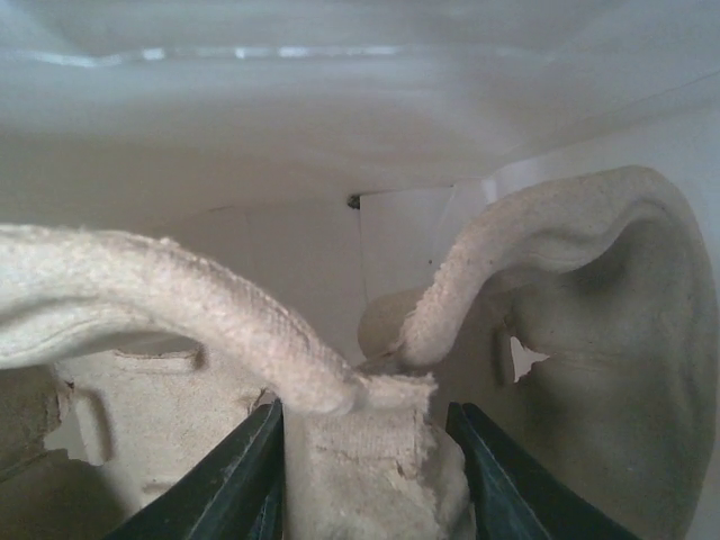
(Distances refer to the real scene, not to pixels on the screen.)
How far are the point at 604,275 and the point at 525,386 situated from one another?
40 millimetres

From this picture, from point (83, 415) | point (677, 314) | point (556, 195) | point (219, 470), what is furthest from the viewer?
point (83, 415)

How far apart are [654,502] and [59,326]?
0.480ft

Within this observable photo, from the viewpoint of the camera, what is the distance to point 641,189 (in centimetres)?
9.2

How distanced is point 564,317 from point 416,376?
67 mm

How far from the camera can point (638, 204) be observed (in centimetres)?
9.3

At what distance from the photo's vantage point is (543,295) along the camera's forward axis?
0.126 m

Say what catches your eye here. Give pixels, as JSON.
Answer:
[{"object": "bagged carrier", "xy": [564, 281]}]

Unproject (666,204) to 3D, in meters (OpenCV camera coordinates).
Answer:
(0.070, -0.015, 0.098)

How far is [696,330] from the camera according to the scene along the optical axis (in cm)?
10.9

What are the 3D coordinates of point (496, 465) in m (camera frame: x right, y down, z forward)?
(0.021, 0.029, 0.065)

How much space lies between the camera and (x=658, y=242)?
108 millimetres

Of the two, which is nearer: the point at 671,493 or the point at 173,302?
the point at 173,302

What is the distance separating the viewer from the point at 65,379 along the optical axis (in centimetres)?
13.2

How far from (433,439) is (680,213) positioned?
0.261 ft

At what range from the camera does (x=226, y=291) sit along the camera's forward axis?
72 mm

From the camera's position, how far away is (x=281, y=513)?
84mm

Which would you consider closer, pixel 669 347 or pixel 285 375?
pixel 285 375
